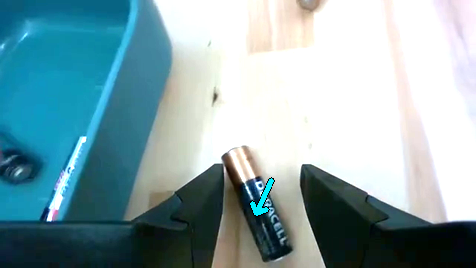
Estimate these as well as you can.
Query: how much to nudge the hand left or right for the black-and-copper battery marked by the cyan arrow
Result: Close to 0.003 m left.
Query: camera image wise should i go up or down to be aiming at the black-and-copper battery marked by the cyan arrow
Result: Down, in its own frame.
